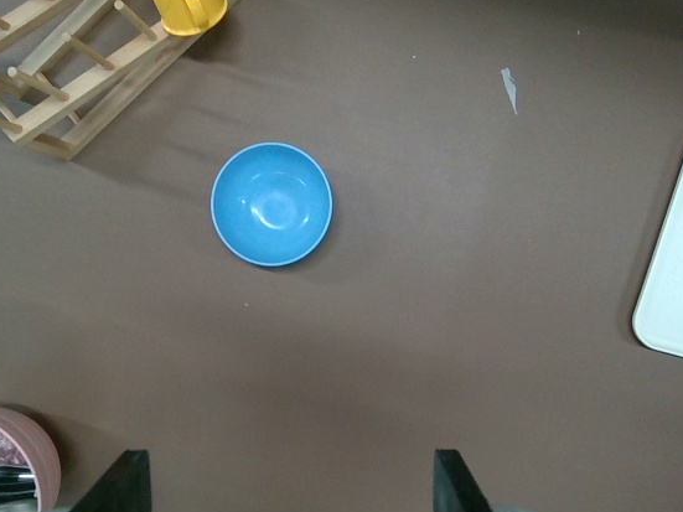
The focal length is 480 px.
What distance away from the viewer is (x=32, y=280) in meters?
0.590

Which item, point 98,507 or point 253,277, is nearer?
point 98,507

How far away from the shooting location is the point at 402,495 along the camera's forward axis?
0.579 meters

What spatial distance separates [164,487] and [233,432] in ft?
0.393

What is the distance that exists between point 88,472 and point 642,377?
0.696 m

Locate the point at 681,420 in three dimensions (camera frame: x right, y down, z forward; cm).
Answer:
(39.8, 19.4, 56.5)

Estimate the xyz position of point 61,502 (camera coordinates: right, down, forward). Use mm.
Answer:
(-368, 324, 597)

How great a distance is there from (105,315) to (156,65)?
0.309 metres

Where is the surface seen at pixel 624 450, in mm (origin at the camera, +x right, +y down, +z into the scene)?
(336, 232, 568)

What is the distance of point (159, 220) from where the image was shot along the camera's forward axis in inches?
22.91

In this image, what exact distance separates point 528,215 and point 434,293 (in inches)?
5.54

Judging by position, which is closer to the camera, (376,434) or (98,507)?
(98,507)

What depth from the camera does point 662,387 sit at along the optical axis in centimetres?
56.5

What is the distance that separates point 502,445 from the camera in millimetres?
574

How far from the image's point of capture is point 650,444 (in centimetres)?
56.7

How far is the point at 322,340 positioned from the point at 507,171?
0.293m

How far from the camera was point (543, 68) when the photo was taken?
1.839 ft

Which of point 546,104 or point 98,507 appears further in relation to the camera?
point 546,104

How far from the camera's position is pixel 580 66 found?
1.834ft

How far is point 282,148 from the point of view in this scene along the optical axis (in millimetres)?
528

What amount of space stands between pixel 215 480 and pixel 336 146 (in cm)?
44.0
